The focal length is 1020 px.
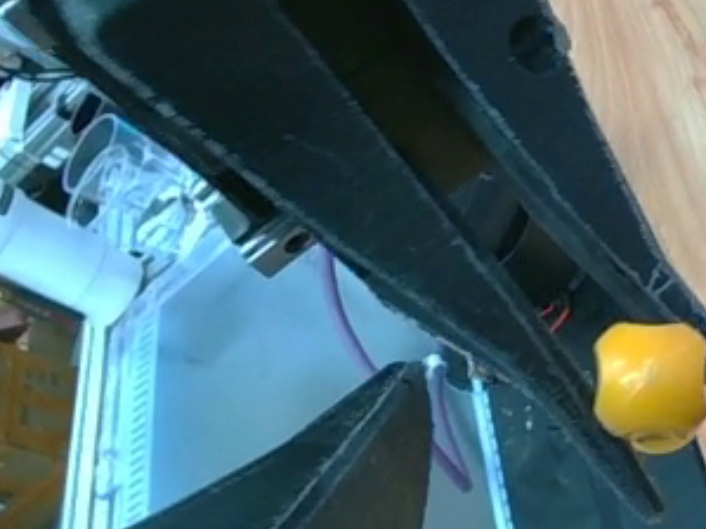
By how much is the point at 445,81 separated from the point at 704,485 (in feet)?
1.25

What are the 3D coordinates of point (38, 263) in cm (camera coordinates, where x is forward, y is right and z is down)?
(98.7, -26.8, -0.1)

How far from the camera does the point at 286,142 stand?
0.14 meters

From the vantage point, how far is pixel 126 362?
99.1cm

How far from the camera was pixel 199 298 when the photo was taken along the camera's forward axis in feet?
3.12

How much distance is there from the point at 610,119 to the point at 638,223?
50.1 cm

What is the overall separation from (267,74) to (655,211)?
1.555ft

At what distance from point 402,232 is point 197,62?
3.8 centimetres

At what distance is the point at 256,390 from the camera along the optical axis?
0.82 meters

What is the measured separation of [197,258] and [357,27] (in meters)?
0.85

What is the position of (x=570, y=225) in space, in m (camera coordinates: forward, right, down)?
(0.158, 0.035, -0.006)

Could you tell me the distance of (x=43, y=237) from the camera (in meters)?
0.99

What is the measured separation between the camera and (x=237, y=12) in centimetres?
13.1

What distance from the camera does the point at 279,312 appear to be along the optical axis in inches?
32.89

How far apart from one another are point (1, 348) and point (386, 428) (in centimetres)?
272.3

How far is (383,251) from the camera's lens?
0.15m

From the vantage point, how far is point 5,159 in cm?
141.1

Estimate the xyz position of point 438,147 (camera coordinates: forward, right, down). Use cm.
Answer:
(15.5, 1.3, -1.8)
